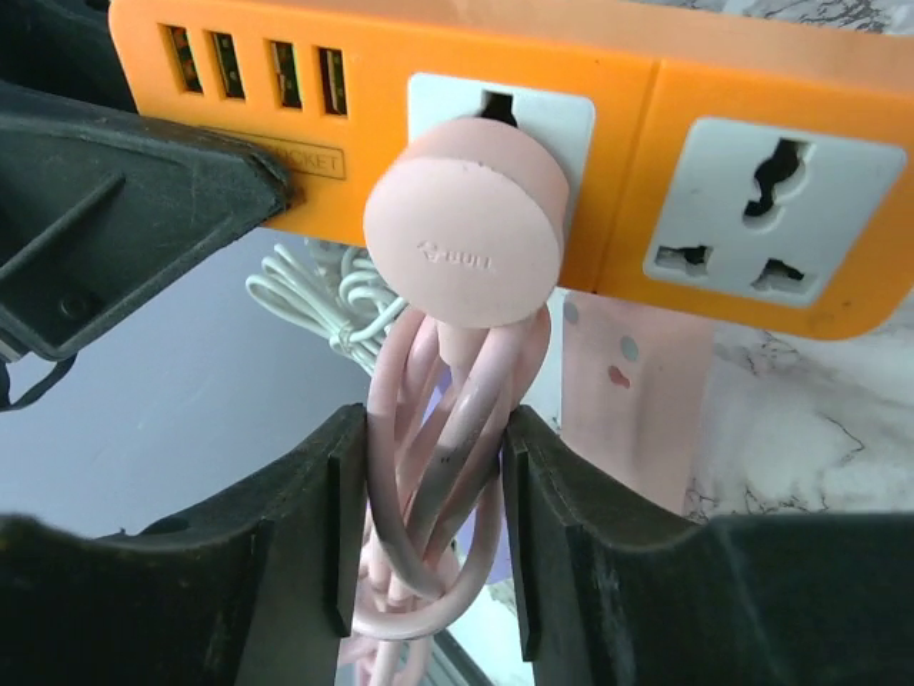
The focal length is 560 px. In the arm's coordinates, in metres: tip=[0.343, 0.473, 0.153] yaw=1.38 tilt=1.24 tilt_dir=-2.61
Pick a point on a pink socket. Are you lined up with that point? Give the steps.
Pink socket: at (464, 215)
Where the gripper would land if it went straight down: (756, 382)
Error right in the image ≈ 0.049 m (as if seen from straight overhead; perspective puts the point's pixel left of the landing spot)
Error up in the image ≈ 0.045 m
Image right, in the arm's axes = (cos(yaw), sin(yaw)) = (cos(1.38), sin(1.38)) = (0.190, 0.982)
Image up, in the arm's axes = (-sin(yaw), cos(yaw)) = (-0.982, 0.190)
Move = error right × image right + error up × image up = 0.049 × (0.190, 0.982) + 0.045 × (-0.982, 0.190) = (-0.035, 0.057) m
Target = tip + move = (0.343, 0.473) + (-0.035, 0.057) = (0.308, 0.530) m
Distance to move = √((-0.035)² + 0.057²) = 0.067 m
Lined up (within 0.02 m)? 0.067 ≥ 0.02, so no
